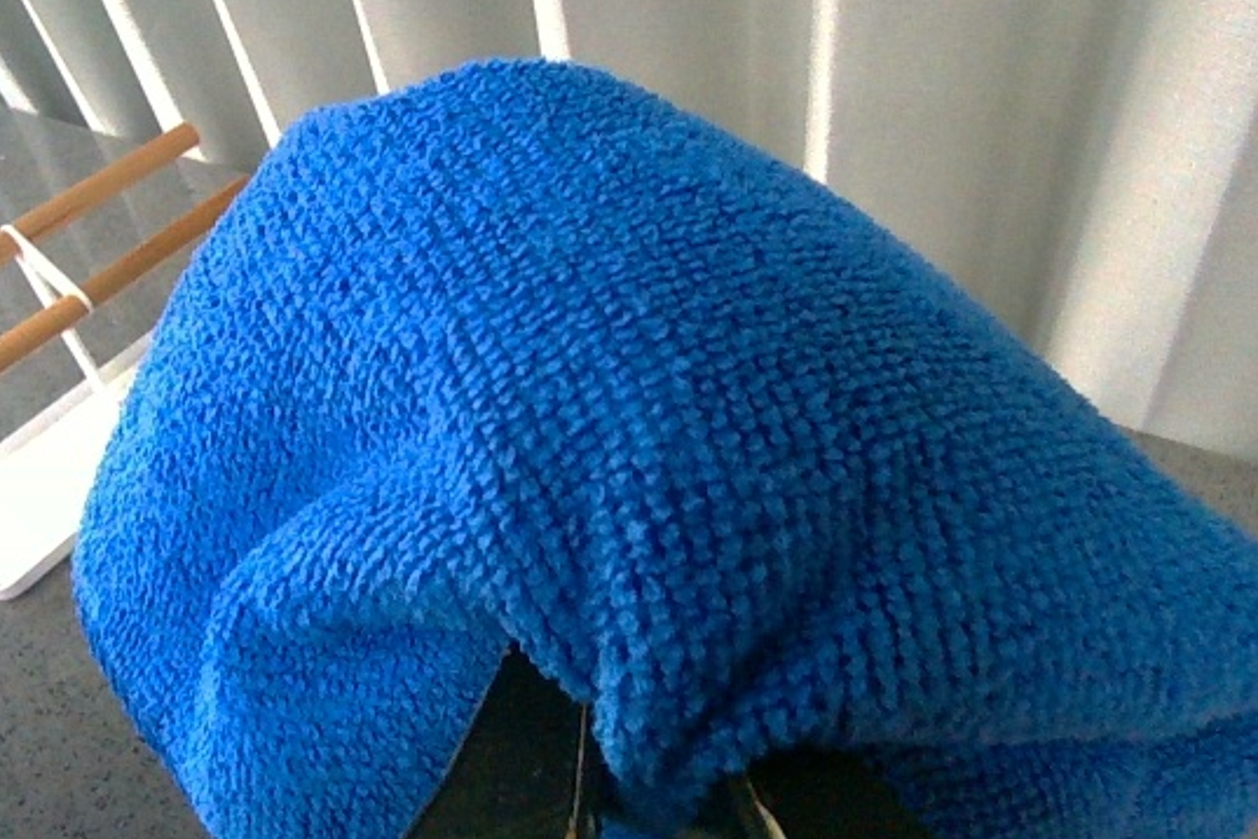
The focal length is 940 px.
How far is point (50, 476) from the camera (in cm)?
55.3
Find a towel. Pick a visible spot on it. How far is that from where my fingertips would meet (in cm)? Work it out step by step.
Where the fingertips would meet: pixel (594, 568), depth: about 10.0 cm
Towel: pixel (661, 465), depth: about 6.9 cm
Forward = object depth - fingertip depth = 6.9 - 10.0 = -3.1 cm
Right of the fingertips: about 0.2 cm
Down from the fingertips: about -1.5 cm
Distance = sqrt(forward^2 + right^2 + down^2) = sqrt((-3.1)^2 + 0.2^2 + (-1.5)^2) = 3.4 cm
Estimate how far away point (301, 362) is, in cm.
9.7
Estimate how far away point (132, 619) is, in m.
0.115
